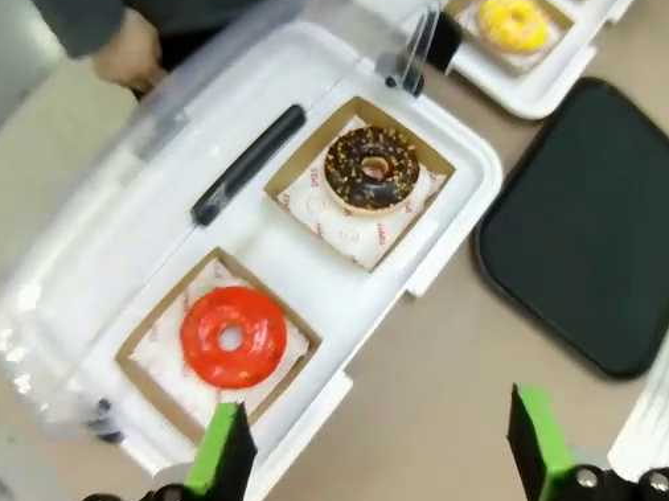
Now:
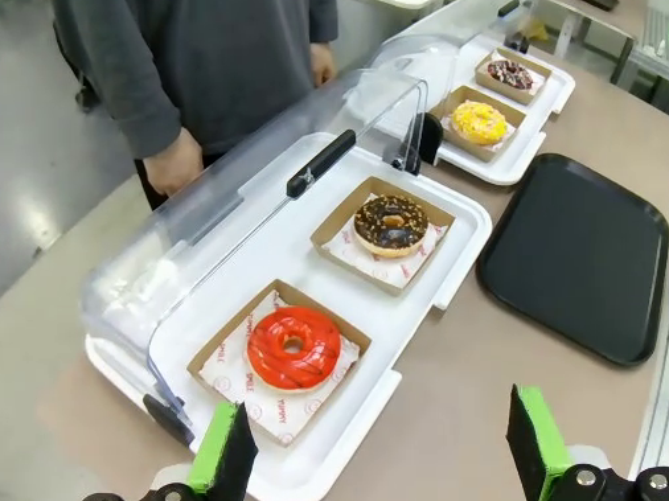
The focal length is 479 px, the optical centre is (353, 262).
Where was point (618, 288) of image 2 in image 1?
[634, 278]
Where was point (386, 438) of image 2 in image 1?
[329, 443]
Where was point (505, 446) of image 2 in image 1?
[458, 463]
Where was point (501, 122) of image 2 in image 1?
[542, 27]
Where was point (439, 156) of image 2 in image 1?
[453, 67]
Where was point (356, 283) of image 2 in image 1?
[319, 245]
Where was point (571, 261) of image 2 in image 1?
[590, 235]
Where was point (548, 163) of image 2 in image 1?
[588, 92]
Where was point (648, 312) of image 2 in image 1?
[660, 313]
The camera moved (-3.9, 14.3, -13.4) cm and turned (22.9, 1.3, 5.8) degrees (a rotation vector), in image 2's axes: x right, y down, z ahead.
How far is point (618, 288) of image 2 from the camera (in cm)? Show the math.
Match in image 1: (634, 278)
Lens distortion: too large to triangulate
Estimated depth: about 59.7 cm
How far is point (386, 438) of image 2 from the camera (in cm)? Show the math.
Match in image 1: (329, 443)
Lens distortion: too large to triangulate
Estimated depth: about 45.5 cm
